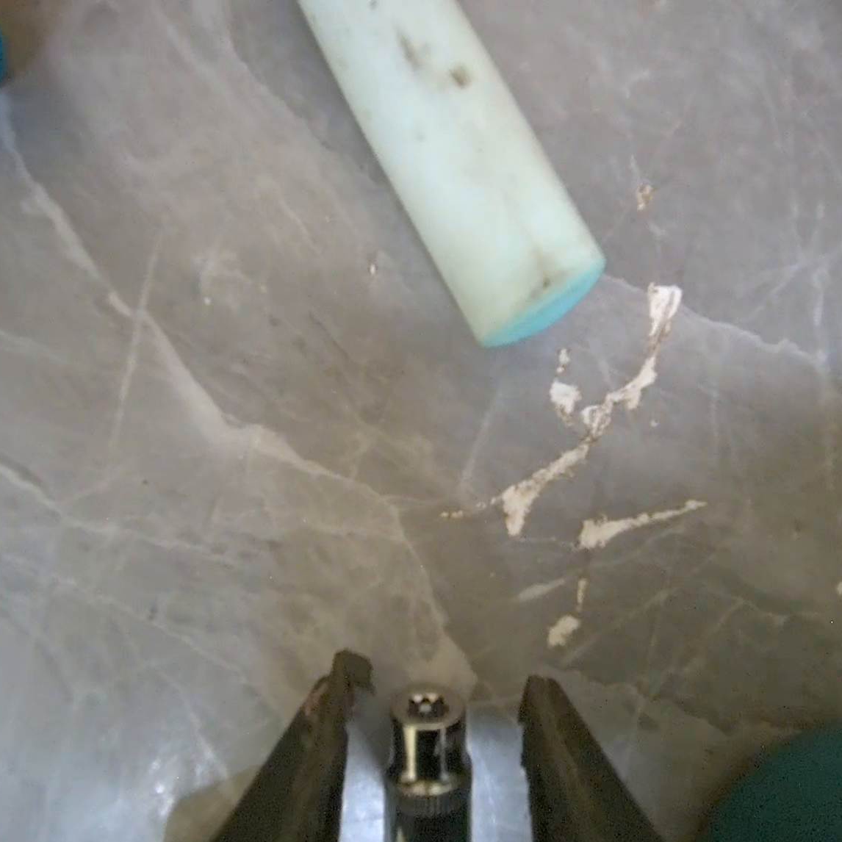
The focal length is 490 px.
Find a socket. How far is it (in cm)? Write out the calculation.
Position in the image: (428, 755)
Opposite edges: (383, 785), (472, 785)
Span in the image = 472 − 383 = 89 px
Real span ≈ 1.6 cm
Depth = focal length × real span ÷ span in the image = 490 × 1.6 ÷ 89 = 8.8 cm
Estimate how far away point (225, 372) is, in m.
0.093
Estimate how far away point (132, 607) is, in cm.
9.2
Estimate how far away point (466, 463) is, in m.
0.100
